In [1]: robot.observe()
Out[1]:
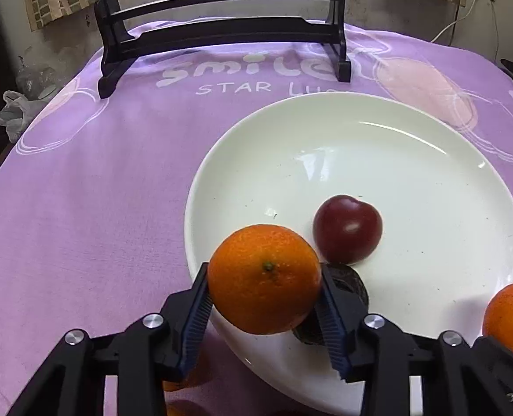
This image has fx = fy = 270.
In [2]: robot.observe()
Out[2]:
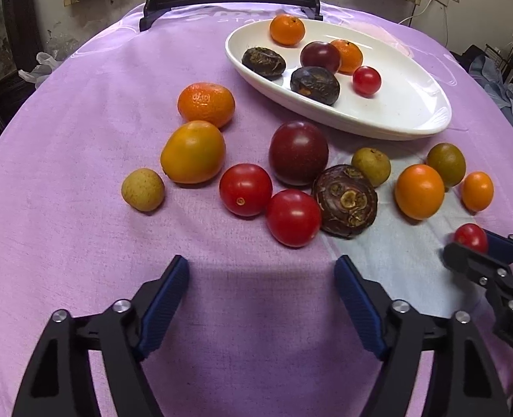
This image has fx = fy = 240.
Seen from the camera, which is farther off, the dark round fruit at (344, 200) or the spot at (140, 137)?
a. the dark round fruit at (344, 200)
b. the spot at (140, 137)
b. the spot at (140, 137)
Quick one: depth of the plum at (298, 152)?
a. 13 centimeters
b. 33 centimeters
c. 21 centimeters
a. 13 centimeters
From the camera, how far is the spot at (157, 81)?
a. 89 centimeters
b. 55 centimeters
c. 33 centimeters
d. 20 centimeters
d. 20 centimeters
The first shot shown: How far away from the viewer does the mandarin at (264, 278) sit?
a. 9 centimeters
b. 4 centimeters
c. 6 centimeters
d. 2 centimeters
a. 9 centimeters
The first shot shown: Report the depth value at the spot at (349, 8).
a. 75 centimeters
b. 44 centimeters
a. 75 centimeters
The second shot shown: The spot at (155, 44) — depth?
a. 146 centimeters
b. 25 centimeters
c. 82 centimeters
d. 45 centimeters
b. 25 centimeters
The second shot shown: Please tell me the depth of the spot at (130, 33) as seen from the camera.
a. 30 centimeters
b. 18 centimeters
a. 30 centimeters
